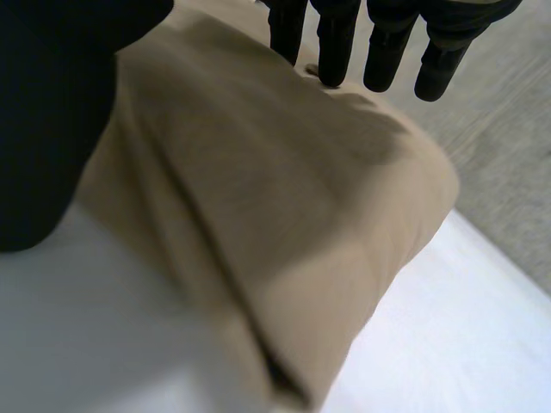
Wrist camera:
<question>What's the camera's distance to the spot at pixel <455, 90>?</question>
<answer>56.8 centimeters.</answer>
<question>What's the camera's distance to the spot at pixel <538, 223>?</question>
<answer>50.8 centimeters.</answer>
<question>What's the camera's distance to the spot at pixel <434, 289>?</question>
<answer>21.7 centimeters.</answer>
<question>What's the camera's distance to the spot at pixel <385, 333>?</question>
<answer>14.6 centimeters.</answer>
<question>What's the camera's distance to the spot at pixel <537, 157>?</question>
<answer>50.6 centimeters.</answer>
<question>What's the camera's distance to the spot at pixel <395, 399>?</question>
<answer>12.1 centimeters.</answer>
